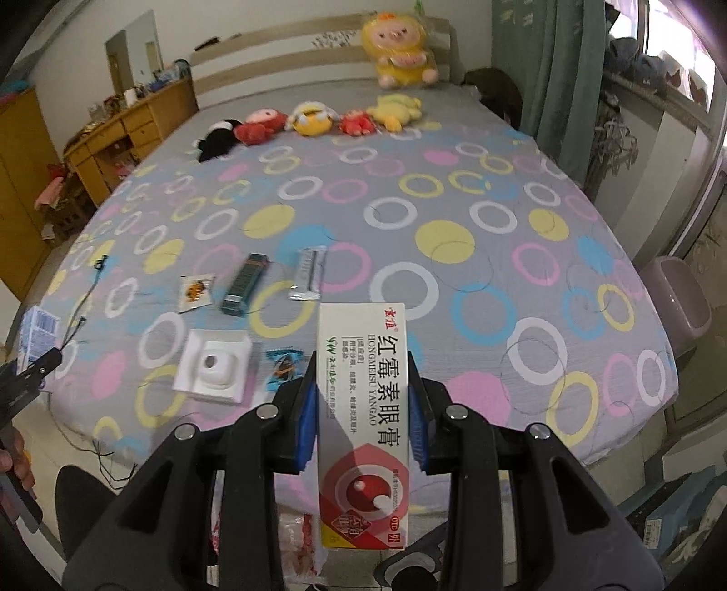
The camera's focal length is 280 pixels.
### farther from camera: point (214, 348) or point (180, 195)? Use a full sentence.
Of point (214, 348) and point (180, 195), the one with the larger depth is point (180, 195).

